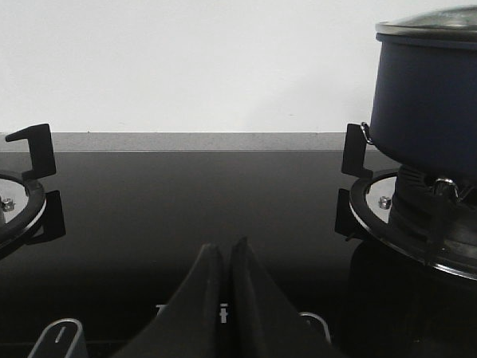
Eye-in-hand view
Robot, how far are your fingertips from the light grey rounded bracket at (60,340)?
Answer:
84 millimeters
